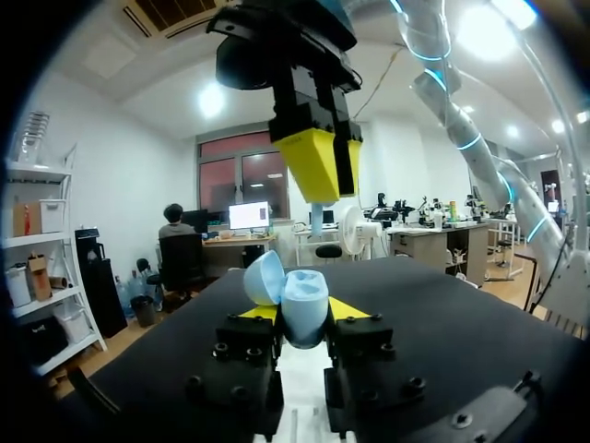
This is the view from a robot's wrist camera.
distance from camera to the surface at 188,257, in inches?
60.3 in, roughly.
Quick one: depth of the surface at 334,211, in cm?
It's about 264.5 cm away.
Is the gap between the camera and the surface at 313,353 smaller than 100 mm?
No.
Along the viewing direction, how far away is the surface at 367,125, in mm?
That's 2639 mm.
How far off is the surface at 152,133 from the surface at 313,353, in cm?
About 321.6 cm apart.
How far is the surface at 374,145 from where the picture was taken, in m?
Around 2.608 m.
